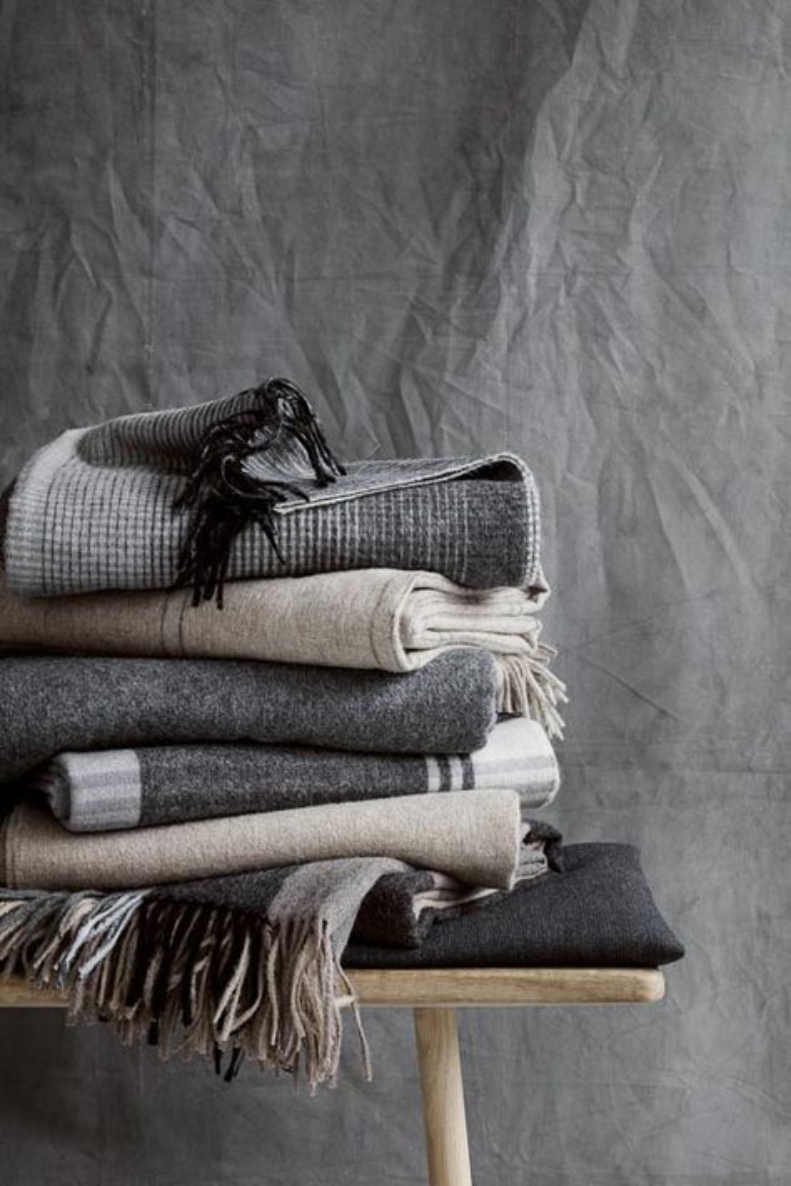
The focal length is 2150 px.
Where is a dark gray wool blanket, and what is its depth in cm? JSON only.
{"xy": [279, 778], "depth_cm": 150.3}
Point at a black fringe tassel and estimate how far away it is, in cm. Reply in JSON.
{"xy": [241, 489], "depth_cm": 151.4}
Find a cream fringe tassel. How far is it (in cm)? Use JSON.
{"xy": [533, 688], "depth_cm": 167.9}
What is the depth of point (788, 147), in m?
2.008
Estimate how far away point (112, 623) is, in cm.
155.1
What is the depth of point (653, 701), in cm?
200.7
